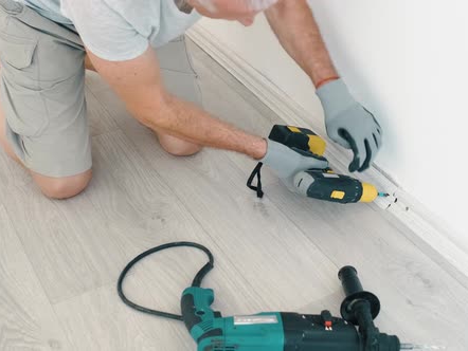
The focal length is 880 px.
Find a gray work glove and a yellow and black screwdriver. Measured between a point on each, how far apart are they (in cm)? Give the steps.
Gray work glove: pixel (349, 124), depth ≈ 172.6 cm
Yellow and black screwdriver: pixel (320, 177), depth ≈ 171.2 cm
Gap across the image ≈ 11.9 cm
Depth gap = 172.6 − 171.2 = 1.4 cm
Distance = √(gap across the image² + depth gap²) = √(11.9² + 1.4²) = 12.0 cm
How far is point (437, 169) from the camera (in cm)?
168.1
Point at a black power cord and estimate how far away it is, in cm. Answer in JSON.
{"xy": [157, 250], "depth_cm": 172.0}
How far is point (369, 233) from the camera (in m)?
1.781
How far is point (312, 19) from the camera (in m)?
1.766
